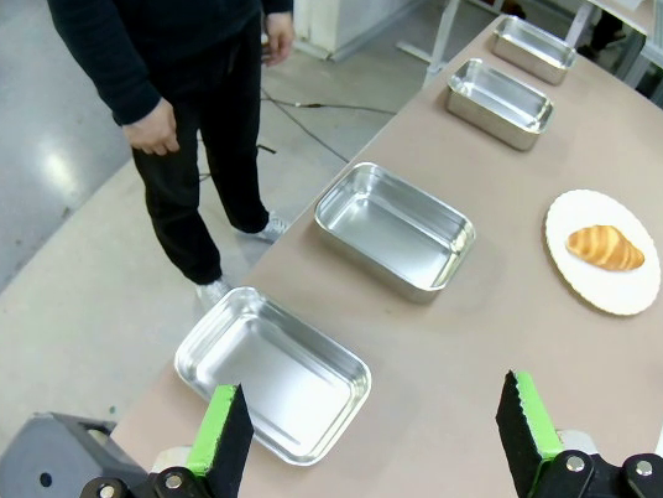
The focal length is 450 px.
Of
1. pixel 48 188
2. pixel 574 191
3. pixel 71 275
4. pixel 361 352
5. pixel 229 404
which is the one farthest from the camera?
pixel 48 188

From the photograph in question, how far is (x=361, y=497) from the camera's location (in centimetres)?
42.4

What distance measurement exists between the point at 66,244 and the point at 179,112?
1095mm

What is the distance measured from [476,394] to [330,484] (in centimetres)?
20.0

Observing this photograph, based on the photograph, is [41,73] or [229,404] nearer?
[229,404]

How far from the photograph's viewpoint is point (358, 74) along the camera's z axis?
215.7 centimetres

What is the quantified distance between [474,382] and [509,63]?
69.2 cm

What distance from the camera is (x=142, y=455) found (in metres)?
0.426

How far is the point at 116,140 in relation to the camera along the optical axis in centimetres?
185.7

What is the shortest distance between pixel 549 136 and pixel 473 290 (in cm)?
38.5

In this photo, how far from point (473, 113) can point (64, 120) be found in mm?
2027

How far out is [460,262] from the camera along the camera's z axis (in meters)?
0.529

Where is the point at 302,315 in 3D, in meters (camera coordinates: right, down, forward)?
(-0.035, 0.078, 0.529)

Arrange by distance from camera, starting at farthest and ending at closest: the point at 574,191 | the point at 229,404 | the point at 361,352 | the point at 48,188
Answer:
the point at 48,188
the point at 574,191
the point at 361,352
the point at 229,404

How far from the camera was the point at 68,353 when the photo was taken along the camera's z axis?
1359 millimetres

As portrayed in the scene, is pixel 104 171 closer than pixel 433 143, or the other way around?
pixel 433 143

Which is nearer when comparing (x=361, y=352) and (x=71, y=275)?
(x=361, y=352)

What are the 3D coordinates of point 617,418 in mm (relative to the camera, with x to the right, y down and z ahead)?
(381, 220, 481)

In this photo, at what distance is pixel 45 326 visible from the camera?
1398 millimetres

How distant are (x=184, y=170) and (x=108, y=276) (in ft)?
2.543

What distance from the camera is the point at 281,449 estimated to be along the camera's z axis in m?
0.434

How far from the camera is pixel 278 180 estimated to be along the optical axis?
1773 mm

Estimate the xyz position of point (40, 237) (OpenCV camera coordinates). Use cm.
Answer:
(-119.9, -6.2, 158.0)
